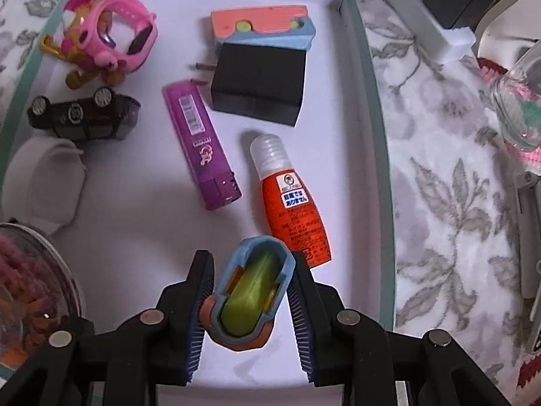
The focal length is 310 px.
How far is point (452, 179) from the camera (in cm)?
18.6
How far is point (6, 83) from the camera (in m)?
0.190
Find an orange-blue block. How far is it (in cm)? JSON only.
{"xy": [263, 26], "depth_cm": 18.6}
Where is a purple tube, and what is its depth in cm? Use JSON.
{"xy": [201, 146], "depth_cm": 16.7}
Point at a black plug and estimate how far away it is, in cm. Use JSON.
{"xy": [258, 86], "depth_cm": 16.2}
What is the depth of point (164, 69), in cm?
19.4
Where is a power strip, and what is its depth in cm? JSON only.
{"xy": [421, 11], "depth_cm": 20.6}
